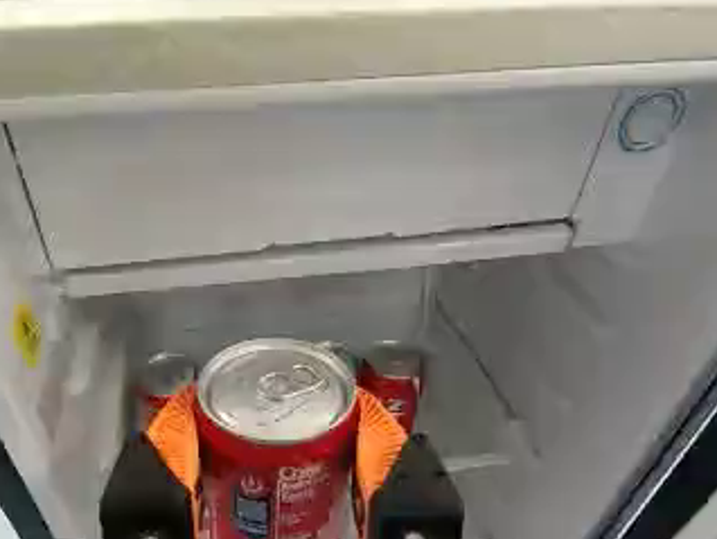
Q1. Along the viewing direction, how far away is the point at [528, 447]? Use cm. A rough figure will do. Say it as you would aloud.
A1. fifty-four centimetres

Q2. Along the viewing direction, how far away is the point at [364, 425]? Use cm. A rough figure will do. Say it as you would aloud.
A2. seventeen centimetres

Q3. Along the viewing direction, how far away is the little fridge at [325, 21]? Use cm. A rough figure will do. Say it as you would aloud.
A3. nineteen centimetres

